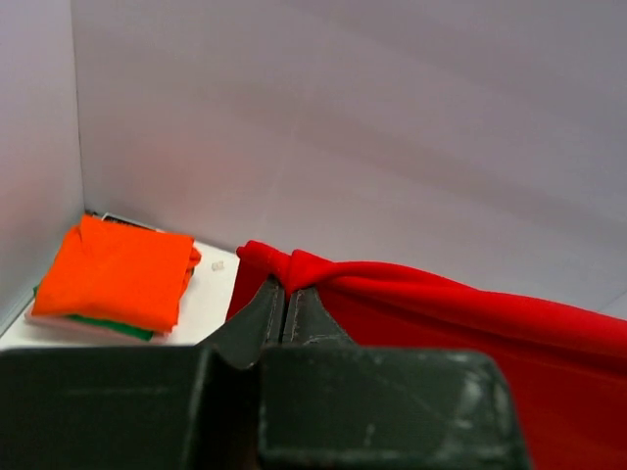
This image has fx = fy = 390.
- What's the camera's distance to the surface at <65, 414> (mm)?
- Roughly 31 millimetres
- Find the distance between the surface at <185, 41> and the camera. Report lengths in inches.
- Roughly 23.7 inches
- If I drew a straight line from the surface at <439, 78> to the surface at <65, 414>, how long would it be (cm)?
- Roughly 66.5 centimetres
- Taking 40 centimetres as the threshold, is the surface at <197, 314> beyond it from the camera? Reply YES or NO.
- YES
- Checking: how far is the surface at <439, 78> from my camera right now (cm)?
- Roughly 59.7 centimetres
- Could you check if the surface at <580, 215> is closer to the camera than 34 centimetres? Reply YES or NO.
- NO
